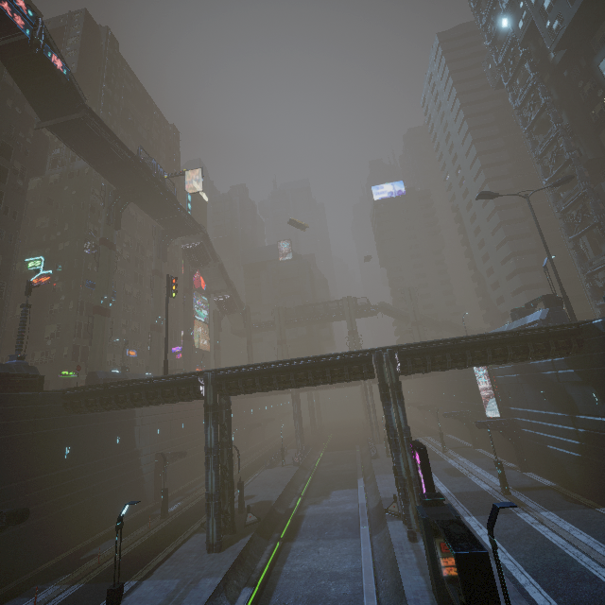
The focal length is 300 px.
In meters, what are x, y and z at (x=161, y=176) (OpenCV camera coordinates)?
(-19.61, -17.51, 41.97)

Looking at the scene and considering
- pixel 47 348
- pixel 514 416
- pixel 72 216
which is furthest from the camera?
pixel 72 216

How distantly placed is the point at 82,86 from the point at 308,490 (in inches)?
2723

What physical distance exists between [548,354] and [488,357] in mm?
3994

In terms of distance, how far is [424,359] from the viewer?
21.3 m

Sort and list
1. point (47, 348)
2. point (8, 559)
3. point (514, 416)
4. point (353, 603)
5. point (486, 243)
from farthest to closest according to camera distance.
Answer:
point (486, 243)
point (47, 348)
point (514, 416)
point (8, 559)
point (353, 603)

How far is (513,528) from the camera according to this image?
62.9ft

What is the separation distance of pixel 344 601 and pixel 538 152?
162 feet

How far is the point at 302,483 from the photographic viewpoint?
35.6 metres

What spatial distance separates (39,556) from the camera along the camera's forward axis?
2166 cm

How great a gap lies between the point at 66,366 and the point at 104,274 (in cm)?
1242

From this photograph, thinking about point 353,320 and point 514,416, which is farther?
point 353,320

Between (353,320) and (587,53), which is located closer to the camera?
(587,53)

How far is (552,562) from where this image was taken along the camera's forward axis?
607 inches

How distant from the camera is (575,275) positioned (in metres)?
49.4

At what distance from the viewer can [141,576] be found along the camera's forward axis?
61.3 feet

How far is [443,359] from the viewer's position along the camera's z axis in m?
21.2

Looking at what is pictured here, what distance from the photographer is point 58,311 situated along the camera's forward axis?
39.2 meters

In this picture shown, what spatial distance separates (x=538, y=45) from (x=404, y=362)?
44.1 metres

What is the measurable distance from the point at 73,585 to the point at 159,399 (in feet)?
37.5

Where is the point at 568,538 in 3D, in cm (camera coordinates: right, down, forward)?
(1530, 1356, 1739)

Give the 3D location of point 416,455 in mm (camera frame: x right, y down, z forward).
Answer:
(6755, 9053, 17938)

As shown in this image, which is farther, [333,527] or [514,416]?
[514,416]
